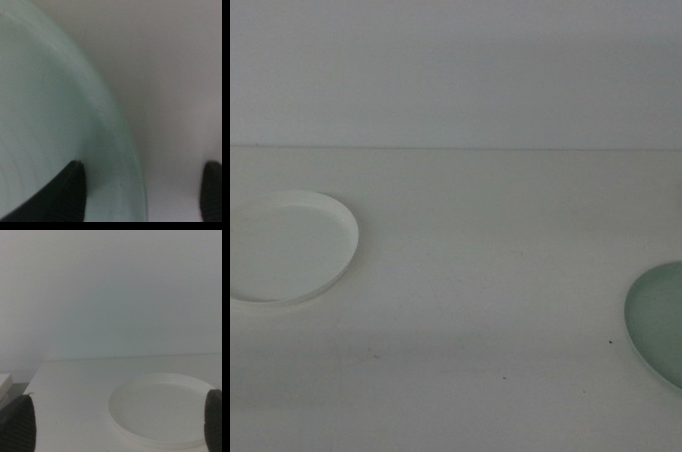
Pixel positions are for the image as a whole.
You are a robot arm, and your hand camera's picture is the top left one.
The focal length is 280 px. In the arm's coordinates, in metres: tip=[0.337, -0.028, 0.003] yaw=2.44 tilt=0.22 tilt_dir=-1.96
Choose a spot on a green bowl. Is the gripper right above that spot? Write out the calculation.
Green bowl: at (11, 123)
Going straight down, the gripper lands at: (141, 186)
Offset right in the picture ≈ -0.054 m
Offset up in the picture ≈ 0.028 m
Picture right, in the arm's axes = (cos(yaw), sin(yaw)) = (cos(2.44), sin(2.44)) = (-0.764, 0.645)
Picture up, in the arm's axes = (-sin(yaw), cos(yaw)) = (-0.645, -0.764)
Move = offset right × picture right + offset up × picture up = -0.054 × (-0.764, 0.645) + 0.028 × (-0.645, -0.764) = (0.023, -0.056) m
Target = tip + move = (0.337, -0.028) + (0.023, -0.056) = (0.360, -0.084) m
Length of the move = √(0.023² + (-0.056)²) = 0.061 m
Lined up (within 0.02 m)? 0.061 ≥ 0.02, so no
